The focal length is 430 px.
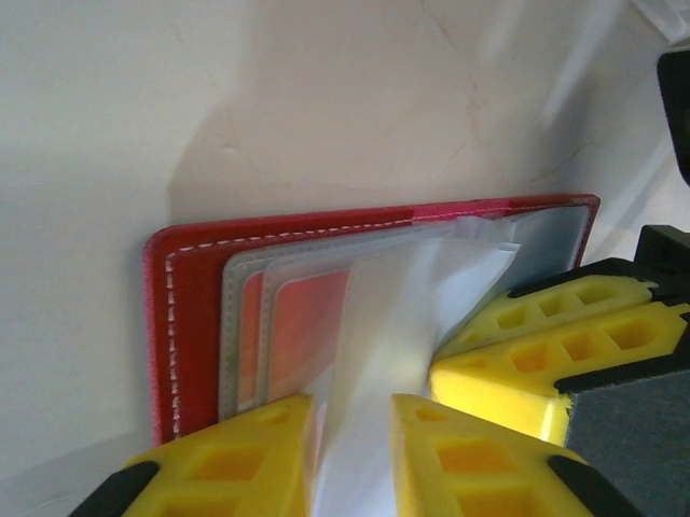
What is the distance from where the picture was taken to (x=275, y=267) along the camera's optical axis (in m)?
0.080

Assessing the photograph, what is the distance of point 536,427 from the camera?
97mm

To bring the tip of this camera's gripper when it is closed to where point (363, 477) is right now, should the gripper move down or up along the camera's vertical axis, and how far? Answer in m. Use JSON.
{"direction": "down", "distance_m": 0.034}

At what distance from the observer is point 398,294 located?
10.7 cm

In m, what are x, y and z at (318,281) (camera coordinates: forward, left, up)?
(0.089, 0.006, -0.005)

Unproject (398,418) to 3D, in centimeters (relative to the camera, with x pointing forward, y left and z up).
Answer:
(7.9, -1.0, -3.0)

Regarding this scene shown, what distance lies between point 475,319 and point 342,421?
5.2 cm

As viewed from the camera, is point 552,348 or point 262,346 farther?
point 552,348

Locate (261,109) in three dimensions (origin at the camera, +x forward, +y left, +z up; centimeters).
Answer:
(7.0, 1.4, 2.5)

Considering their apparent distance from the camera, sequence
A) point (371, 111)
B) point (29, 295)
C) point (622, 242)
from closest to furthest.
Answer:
1. point (29, 295)
2. point (371, 111)
3. point (622, 242)

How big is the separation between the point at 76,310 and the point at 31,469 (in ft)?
0.097

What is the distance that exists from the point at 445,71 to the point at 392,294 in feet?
0.173

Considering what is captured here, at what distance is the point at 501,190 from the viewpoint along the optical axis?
123 millimetres

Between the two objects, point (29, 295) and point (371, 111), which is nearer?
point (29, 295)

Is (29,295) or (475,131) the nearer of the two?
(29,295)

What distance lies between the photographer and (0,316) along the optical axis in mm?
59

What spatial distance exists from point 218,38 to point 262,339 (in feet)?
0.176

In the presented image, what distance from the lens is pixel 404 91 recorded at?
0.286 ft

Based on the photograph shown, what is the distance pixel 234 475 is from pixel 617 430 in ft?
0.273

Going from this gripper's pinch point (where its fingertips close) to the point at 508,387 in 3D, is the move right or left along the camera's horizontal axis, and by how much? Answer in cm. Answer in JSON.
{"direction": "right", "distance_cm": 3.8}

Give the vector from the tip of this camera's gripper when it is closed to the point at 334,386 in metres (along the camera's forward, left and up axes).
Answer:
(0.011, 0.004, 0.003)

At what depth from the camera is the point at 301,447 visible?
0.238 ft

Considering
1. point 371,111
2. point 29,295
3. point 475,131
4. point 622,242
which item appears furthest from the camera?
point 622,242

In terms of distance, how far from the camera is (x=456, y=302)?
12.2cm

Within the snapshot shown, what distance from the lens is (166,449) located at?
0.222 ft

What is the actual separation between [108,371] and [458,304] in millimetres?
90

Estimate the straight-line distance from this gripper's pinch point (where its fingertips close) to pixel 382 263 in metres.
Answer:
0.035
